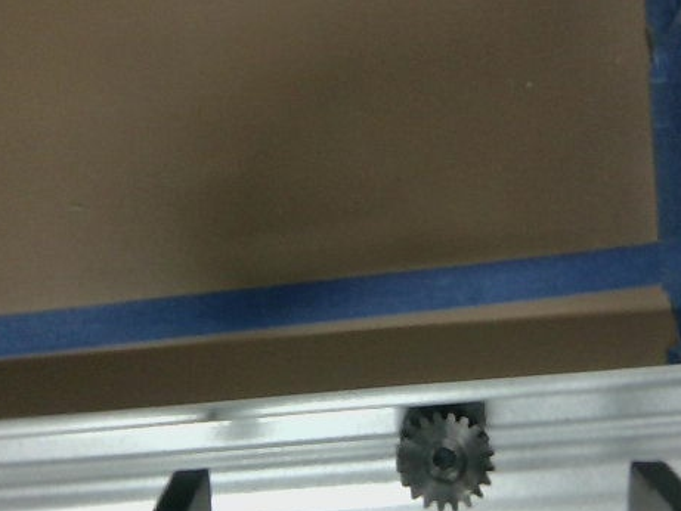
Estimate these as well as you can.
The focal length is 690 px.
Query: In this photo, does point (432, 185) lie less than 40 centimeters from the point the shot was taken from?
Result: yes
Query: How far is point (353, 239) from where the picture was taken? [centimetres]
Result: around 15.7 centimeters
Query: What's the distance from my viewpoint to point (198, 52)? [centimetres]
Result: around 15.3 centimeters
Query: Let me know whether point (276, 321) is farther from the camera than 20 centimeters.
Result: no
Query: I'd like the distance from the camera to point (166, 427). [centimetres]
Result: around 16.4 centimeters
Query: What depth would a depth sensor at the camera report for point (28, 67)? [centimetres]
Result: around 15.6 centimeters
Query: distance from camera to point (107, 417)? [centimetres]
Result: around 16.4 centimeters
